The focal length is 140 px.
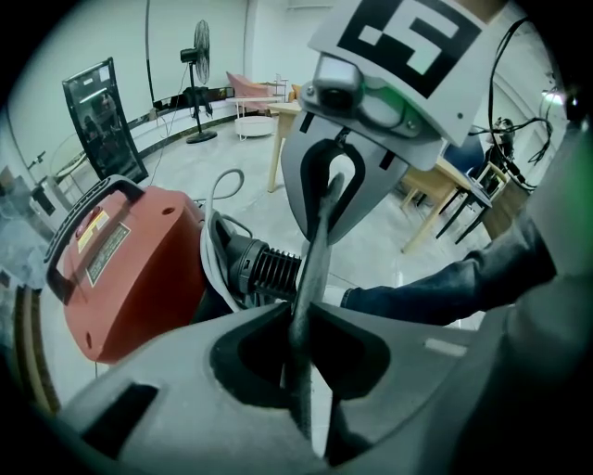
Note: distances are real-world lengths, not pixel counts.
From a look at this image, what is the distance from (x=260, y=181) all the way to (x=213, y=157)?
0.64 metres

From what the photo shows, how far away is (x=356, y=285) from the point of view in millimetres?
546

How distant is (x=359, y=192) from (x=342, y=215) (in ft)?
0.08

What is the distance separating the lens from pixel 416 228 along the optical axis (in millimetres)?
804

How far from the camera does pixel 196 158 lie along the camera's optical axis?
1.05m

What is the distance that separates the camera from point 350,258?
622mm

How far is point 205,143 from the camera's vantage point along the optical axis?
50.29 inches

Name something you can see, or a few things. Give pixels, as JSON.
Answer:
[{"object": "grey dust bag", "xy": [313, 255]}]

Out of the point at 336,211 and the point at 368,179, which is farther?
the point at 336,211

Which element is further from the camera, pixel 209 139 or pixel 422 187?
pixel 209 139

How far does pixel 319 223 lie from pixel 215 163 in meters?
1.23

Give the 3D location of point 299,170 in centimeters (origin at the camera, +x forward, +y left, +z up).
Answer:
(11.4, -0.3, 5.3)

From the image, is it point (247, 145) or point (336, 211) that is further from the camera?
point (247, 145)

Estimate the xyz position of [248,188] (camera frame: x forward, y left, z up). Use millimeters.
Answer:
(823, 296, 268)

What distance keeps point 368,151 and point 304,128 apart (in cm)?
5.5

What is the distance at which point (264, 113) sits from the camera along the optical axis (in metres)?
2.10

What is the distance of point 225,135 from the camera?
144.2 cm

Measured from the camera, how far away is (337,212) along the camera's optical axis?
12.5 cm
